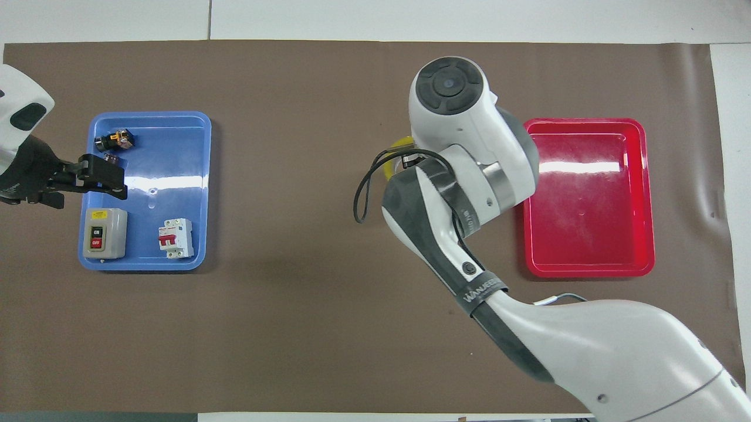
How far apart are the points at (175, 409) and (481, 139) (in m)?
0.804
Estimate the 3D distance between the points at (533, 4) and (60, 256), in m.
1.171
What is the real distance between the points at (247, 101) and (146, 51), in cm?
25.7
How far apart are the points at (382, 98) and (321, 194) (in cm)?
25.1
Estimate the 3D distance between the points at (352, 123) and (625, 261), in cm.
64.8
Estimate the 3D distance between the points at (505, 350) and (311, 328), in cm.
54.2
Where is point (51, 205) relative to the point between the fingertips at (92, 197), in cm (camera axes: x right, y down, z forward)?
-4.2, 1.2, -2.0
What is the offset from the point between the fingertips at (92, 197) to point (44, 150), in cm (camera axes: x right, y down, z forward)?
3.2, -4.7, -12.2
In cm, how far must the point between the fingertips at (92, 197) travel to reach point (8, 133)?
19.3
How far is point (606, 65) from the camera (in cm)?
88.7
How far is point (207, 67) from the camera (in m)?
0.888
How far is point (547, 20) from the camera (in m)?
0.911
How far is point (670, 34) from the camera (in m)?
0.909
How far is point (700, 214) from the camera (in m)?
0.847
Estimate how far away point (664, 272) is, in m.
0.844
